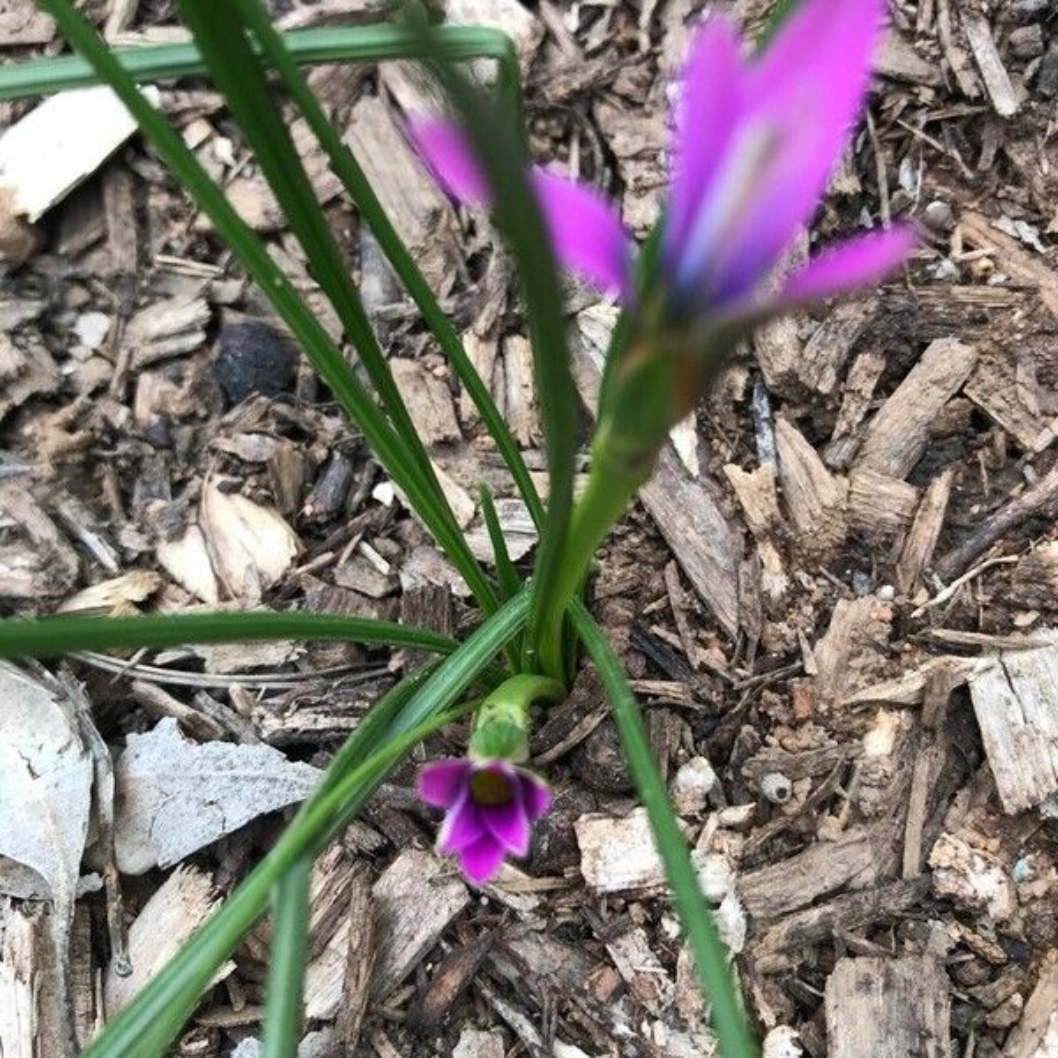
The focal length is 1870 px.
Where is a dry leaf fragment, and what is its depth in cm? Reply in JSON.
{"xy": [194, 794], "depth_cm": 26.6}
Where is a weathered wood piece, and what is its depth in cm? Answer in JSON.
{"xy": [411, 914], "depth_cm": 26.0}
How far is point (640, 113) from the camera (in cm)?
31.4
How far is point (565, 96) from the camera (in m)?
0.315
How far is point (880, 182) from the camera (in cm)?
29.9
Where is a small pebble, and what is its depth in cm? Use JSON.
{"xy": [254, 360], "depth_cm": 30.5}
